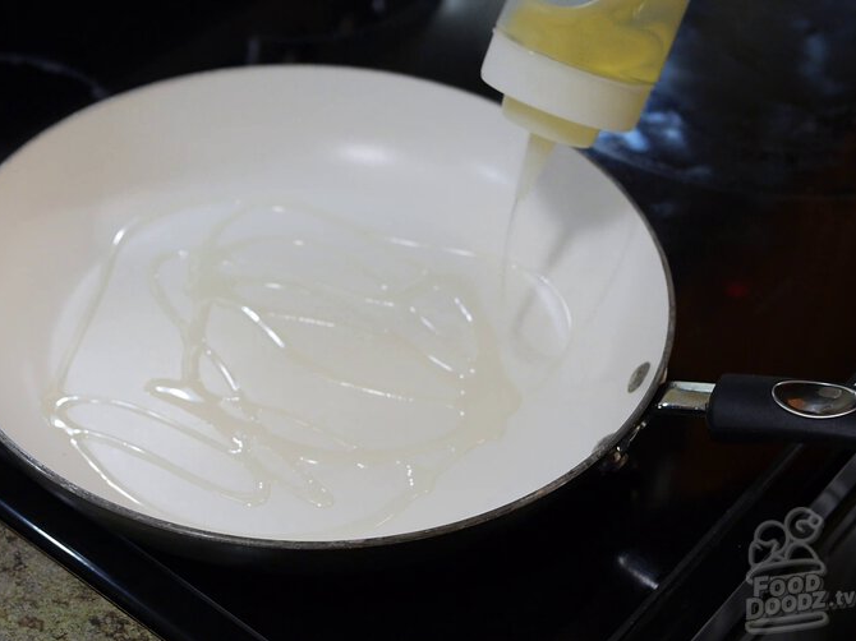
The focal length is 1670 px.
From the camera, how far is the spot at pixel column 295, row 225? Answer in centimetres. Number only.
75.6
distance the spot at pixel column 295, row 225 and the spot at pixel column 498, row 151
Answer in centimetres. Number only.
9.8
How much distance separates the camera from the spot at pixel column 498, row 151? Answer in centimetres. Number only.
75.9
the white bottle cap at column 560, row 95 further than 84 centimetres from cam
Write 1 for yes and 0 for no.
0
